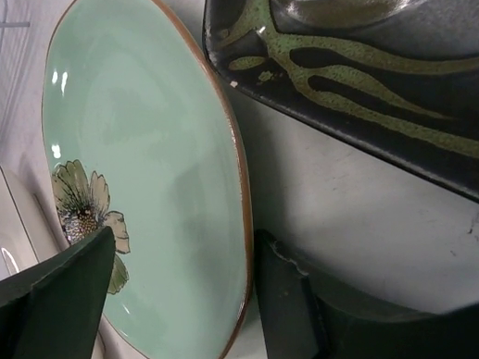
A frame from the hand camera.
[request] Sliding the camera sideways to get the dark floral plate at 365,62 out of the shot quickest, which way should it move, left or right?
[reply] left
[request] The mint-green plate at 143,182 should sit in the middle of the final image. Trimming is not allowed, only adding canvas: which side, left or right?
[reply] left
